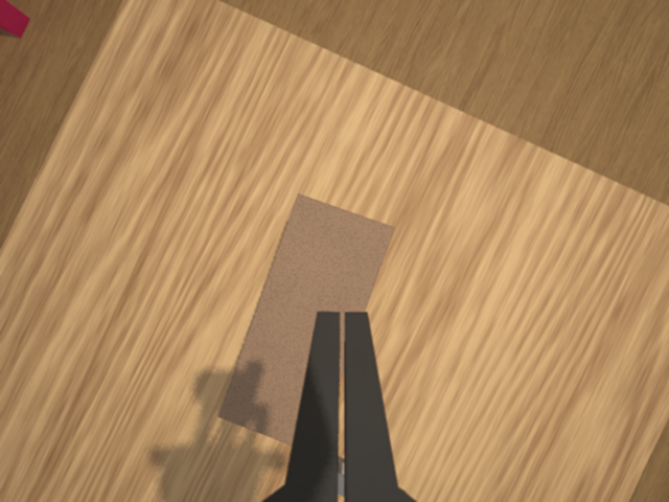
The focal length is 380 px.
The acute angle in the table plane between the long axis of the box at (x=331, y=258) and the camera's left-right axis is 70°.
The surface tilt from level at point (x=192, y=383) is 0°.
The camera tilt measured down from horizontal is 87°.
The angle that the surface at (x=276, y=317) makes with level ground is 0°.
